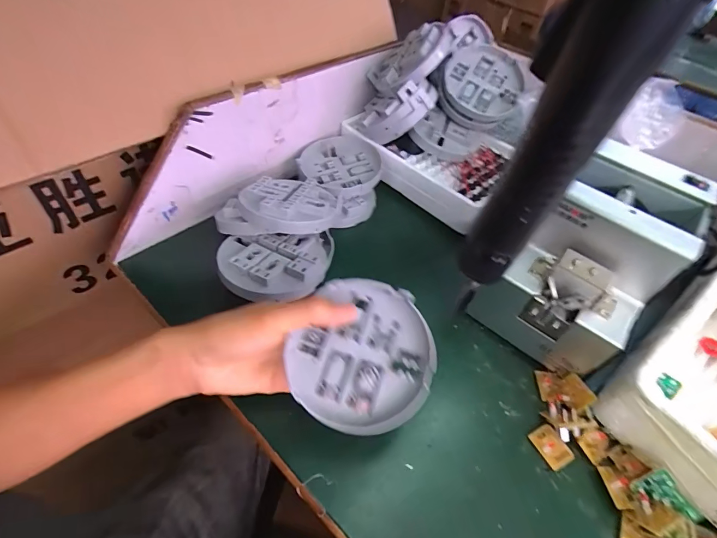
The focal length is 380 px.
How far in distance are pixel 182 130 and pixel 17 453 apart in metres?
0.290

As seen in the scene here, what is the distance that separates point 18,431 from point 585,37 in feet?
1.347

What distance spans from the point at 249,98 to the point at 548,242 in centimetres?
32.9

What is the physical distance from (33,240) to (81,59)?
8.67 inches

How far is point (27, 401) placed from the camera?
0.890 ft

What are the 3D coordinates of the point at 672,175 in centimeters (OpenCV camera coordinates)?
(28.7, -8.5, 34.7)

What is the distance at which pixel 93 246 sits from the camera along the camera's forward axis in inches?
17.53

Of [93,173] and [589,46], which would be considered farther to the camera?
[93,173]

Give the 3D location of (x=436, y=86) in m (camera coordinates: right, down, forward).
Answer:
(0.102, -0.239, 0.495)

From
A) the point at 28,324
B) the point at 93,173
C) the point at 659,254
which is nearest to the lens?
the point at 659,254

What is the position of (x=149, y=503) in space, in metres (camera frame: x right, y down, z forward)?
(-0.245, 0.276, 0.445)

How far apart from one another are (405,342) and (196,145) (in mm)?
284

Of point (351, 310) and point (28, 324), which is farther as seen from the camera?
point (28, 324)

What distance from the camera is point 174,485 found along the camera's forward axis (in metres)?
0.457

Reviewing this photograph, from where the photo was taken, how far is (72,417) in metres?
0.267

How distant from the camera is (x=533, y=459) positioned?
1.032ft

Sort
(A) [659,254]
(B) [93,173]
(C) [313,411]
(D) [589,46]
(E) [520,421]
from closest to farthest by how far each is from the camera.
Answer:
(D) [589,46]
(C) [313,411]
(A) [659,254]
(E) [520,421]
(B) [93,173]

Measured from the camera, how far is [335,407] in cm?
27.2

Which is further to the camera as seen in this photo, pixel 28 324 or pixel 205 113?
pixel 28 324

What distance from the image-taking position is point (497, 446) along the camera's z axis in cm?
32.0

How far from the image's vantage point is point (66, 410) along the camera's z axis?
268mm

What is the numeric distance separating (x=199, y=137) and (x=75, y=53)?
0.370 ft

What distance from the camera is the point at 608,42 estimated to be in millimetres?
151
